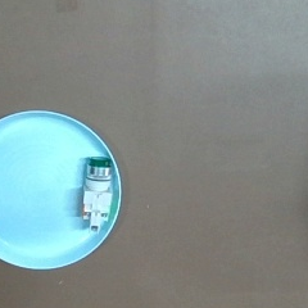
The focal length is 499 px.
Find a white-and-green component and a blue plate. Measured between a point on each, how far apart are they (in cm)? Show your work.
White-and-green component: pixel (96, 194), depth: about 54.5 cm
Blue plate: pixel (18, 189), depth: about 57.6 cm
Gap across the image: about 9.0 cm
Depth gap = 57.6 - 54.5 = 3.1 cm
Straight-line distance = sqrt(gap across the image^2 + depth gap^2) = sqrt(9.0^2 + 3.1^2) = 9.5 cm
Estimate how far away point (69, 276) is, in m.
0.599
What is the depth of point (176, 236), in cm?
58.9
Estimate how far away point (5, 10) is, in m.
0.538
